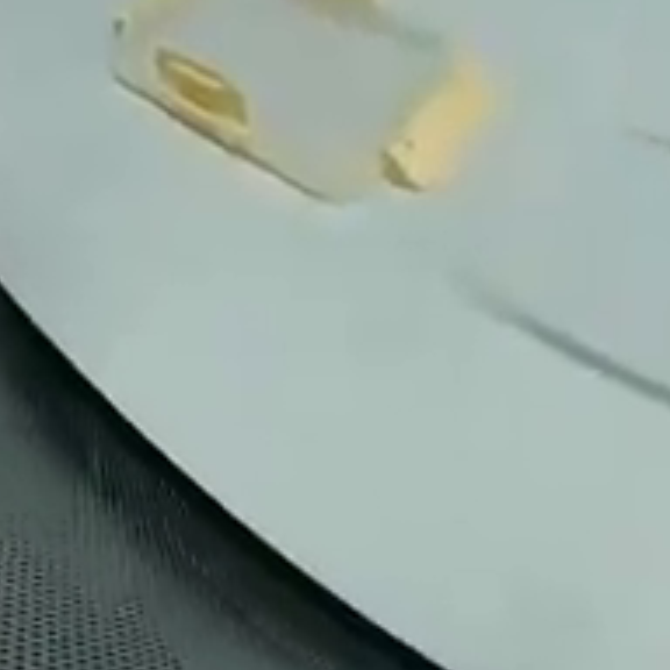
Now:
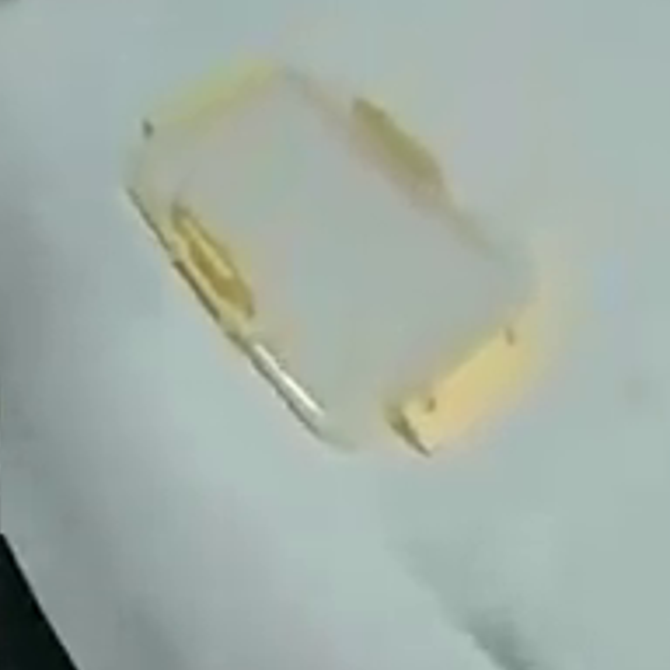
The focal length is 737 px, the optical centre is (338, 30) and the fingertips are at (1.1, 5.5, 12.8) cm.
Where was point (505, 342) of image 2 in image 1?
[458, 92]
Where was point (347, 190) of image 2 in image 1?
[298, 25]
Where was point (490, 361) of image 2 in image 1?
[452, 107]
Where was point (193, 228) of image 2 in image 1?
[181, 65]
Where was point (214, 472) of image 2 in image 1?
[241, 253]
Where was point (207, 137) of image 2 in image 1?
[175, 15]
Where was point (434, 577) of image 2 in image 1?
[448, 279]
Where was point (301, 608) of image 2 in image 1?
[348, 338]
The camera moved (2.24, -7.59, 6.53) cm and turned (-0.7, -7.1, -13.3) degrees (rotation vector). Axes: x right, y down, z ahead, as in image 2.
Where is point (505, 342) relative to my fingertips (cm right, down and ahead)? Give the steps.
In image 1: (458, 92)
Lens distortion: too large to triangulate
Estimated depth: about 25.2 cm
Right of the camera: about 6.2 cm
Down from the camera: about 11.6 cm
Offset = (right, down, depth) - fingertips = (6.2, 11.6, 25.2) - (1.1, 5.5, 12.8) = (5.1, 6.1, 12.4) cm
Between the fingers? no
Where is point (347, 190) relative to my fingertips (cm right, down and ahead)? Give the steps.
In image 1: (298, 25)
Lens distortion: small
Corrected for the turn = (298, 25) rotated by (0.7, 7.1, 13.3) degrees = (392, 18)
Shift in y = 18 - 190 = -172 px
Pixels from centre = 18 - 30 = -12 px
Depth = (focal length * move down - pixels from centre * move ahead) / shift = (737 * (-7.59) - (-12) * 6.53) / (-172) = (-5593.83 - (-78.36)) / (-172) = -5515.47 / (-172) = 32.1 cm
Right of the camera = (x - centre x) * depth / focal length = (347 - 338) * 32.1 / 737 = 0.4 cm
Down from the camera = (y - centre y) * depth / focal length = (190 - 30) * 32.1 / 737 = 7.0 cm
Offset = (right, down, depth) - fingertips = (0.4, 7.0, 32.1) - (1.1, 5.5, 12.8) = (-0.7, 1.5, 19.3) cm
Between the fingers? no
